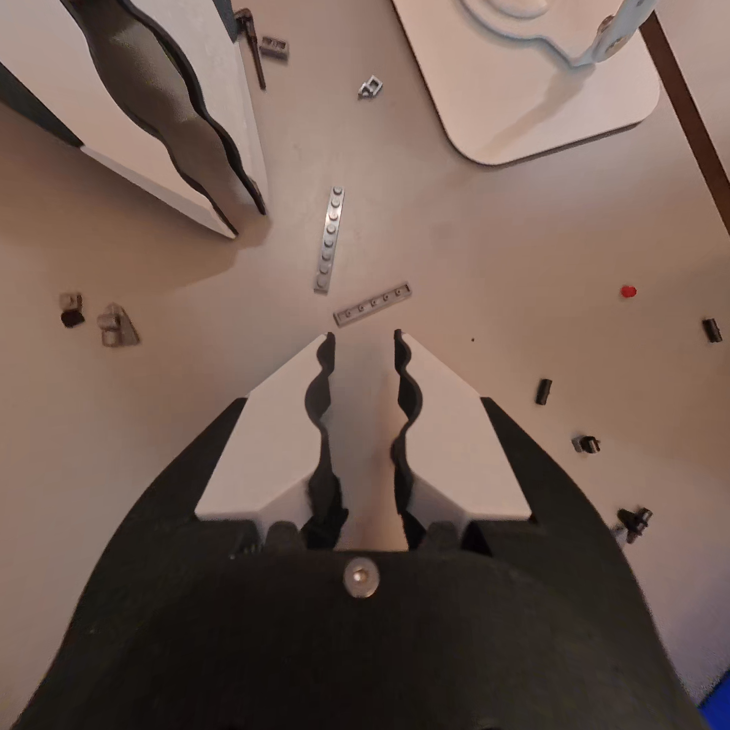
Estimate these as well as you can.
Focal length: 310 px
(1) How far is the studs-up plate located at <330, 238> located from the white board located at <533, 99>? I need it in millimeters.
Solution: 169 millimeters or so.
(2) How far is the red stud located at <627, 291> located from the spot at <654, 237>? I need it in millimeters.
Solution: 49 millimeters or so.
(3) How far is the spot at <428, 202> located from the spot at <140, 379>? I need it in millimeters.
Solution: 192 millimeters or so.
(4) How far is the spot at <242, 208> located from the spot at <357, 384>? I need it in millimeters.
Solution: 119 millimeters or so.
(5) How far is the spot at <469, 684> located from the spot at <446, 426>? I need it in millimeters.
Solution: 51 millimeters or so.
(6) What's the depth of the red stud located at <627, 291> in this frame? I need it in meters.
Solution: Somewhere near 0.201 meters.
